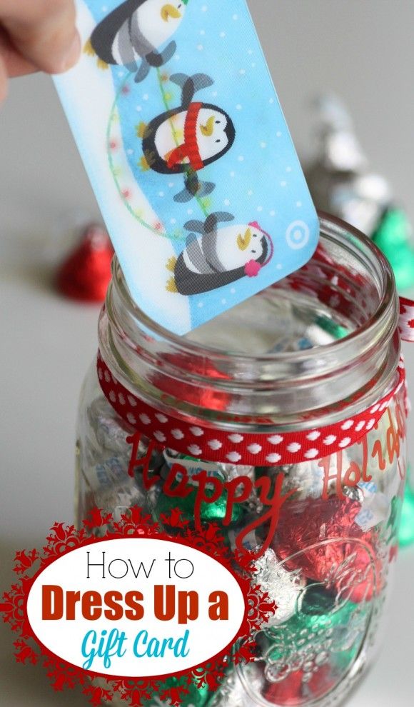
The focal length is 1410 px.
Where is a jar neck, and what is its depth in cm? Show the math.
Pixel: (277, 373)
Endpoints: (116, 375), (397, 318)
Span in pixels = sqrt((397 - 116)^2 + (375 - 318)^2) = 287 px
Actual span ≈ 8.5 cm
Depth = focal length * actual span / span in pixels = 1410 * 8.5 / 287 = 41.8 cm
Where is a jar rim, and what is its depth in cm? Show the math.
Pixel: (281, 356)
Endpoints: (144, 331), (395, 286)
Span in pixels = sqrt((395 - 144)^2 + (331 - 286)^2) = 255 px
Actual span ≈ 7.4 cm
Depth = focal length * actual span / span in pixels = 1410 * 7.4 / 255 = 40.9 cm
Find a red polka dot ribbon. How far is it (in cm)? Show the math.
Pixel: (238, 442)
Endpoints: (120, 416), (360, 438)
Span in pixels = sqrt((360 - 120)^2 + (438 - 416)^2) = 241 px
Actual span ≈ 7.0 cm
Depth = focal length * actual span / span in pixels = 1410 * 7.0 / 241 = 41.0 cm
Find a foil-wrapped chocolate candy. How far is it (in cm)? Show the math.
Pixel: (280, 586)
Endpoints: (266, 550), (291, 616)
Span in pixels = sqrt((291 - 266)^2 + (616 - 550)^2) = 71 px
Actual span ≈ 2.1 cm
Depth = focal length * actual span / span in pixels = 1410 * 2.1 / 71 = 41.7 cm
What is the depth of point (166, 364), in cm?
41.2
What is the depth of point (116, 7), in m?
0.384
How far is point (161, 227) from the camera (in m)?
0.411
